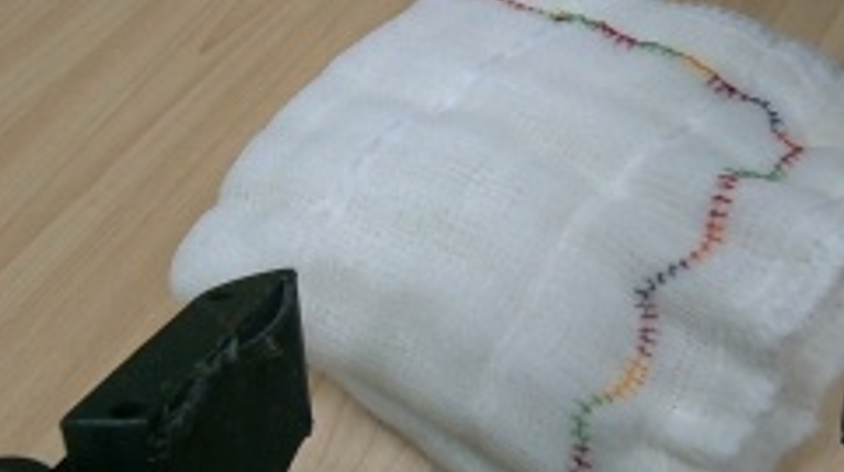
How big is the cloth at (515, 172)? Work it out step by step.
Real size: about 13.7 cm
Edge pixels: (342, 55), (829, 386)
Apparent size = sqrt((829 - 342)^2 + (386 - 55)^2) = 589 px
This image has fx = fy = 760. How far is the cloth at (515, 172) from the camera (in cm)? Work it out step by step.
Distance from the camera = focal length * real size / apparent size = 760 * 13.7 / 589 = 17.7 cm
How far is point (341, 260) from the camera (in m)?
0.16
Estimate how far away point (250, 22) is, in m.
0.25
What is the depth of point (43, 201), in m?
0.23
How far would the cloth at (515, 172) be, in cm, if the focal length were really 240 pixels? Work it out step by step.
Distance from the camera = focal length * real size / apparent size = 240 * 13.7 / 589 = 5.6 cm
